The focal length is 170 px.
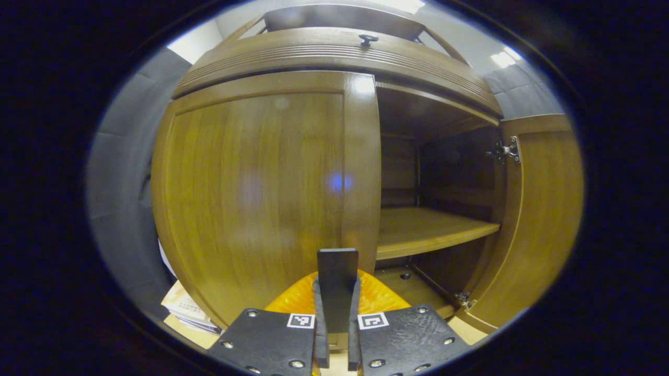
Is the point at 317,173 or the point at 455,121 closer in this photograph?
the point at 317,173

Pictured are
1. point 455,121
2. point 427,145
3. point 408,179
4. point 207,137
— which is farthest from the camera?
point 408,179

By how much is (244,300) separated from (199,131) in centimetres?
23.8

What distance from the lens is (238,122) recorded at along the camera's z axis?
0.439ft

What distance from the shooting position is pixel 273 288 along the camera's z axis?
0.483 feet

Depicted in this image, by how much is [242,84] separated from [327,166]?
0.15 metres

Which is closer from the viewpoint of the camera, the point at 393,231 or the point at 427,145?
the point at 393,231

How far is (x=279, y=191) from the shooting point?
0.14 meters

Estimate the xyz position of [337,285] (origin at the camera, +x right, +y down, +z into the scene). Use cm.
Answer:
(0.4, 8.9, 11.4)

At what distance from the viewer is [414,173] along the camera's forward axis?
21.48 inches

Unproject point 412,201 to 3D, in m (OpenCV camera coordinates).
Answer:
(0.284, 0.047, 0.548)

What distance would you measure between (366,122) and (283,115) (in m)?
0.08

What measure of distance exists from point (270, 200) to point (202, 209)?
83mm

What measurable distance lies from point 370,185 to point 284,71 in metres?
0.18

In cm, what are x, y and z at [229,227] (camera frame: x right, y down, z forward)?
(-10.2, 4.2, 13.9)

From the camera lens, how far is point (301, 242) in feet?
0.48

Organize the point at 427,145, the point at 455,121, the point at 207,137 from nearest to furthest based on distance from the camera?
1. the point at 207,137
2. the point at 455,121
3. the point at 427,145

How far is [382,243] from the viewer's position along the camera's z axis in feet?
0.64

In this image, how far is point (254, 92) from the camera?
0.438 ft

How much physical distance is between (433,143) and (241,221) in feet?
1.76

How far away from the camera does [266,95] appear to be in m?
0.14

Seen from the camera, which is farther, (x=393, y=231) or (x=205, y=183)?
(x=393, y=231)

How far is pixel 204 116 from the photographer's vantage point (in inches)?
5.03
